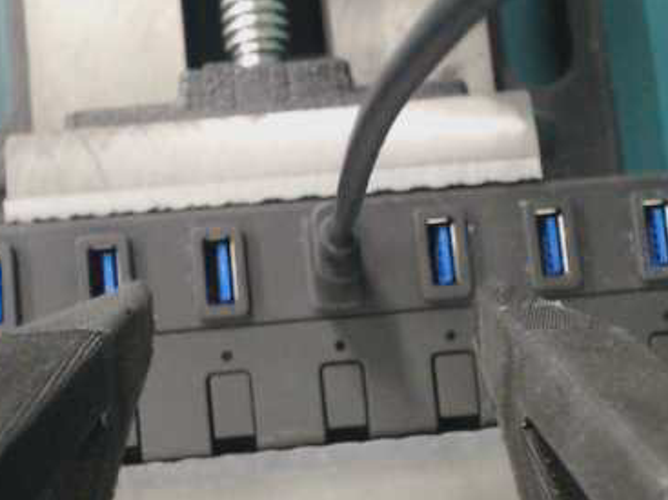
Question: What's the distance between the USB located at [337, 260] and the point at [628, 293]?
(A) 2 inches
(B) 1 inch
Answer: (A)

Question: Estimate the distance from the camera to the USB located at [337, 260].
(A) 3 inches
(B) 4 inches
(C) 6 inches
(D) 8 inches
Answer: (D)

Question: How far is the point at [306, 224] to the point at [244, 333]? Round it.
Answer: 1 inch

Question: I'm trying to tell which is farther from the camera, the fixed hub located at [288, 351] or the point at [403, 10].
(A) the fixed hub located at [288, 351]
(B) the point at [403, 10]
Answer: (B)

